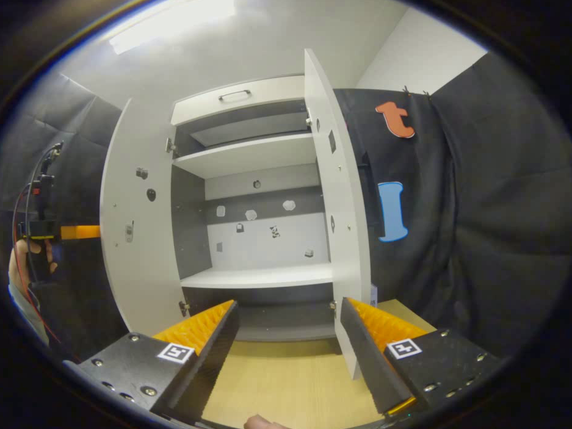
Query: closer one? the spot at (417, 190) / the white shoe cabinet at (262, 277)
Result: The white shoe cabinet at (262, 277)
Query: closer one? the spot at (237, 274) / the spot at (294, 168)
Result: The spot at (237, 274)
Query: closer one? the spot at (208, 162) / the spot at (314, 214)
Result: The spot at (208, 162)
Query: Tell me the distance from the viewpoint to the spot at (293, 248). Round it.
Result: About 78 cm
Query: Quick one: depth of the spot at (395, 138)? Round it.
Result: About 80 cm
